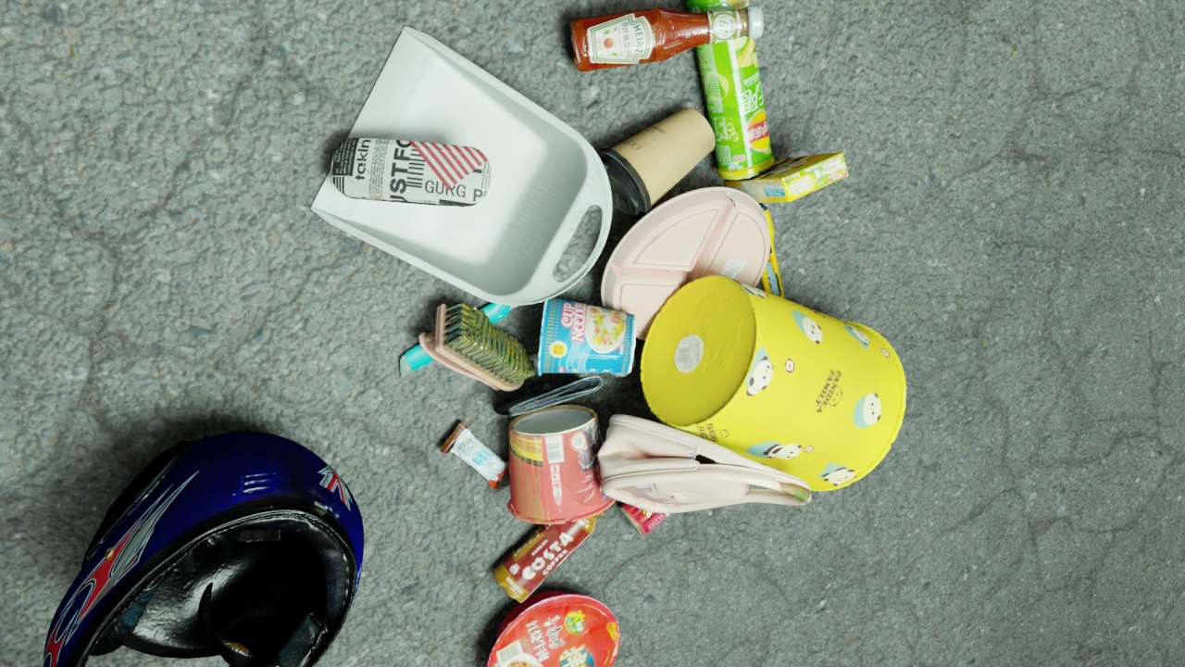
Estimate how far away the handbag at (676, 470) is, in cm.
100.3
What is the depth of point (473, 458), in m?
1.041
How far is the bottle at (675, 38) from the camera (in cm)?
91.9
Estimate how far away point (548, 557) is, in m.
1.092
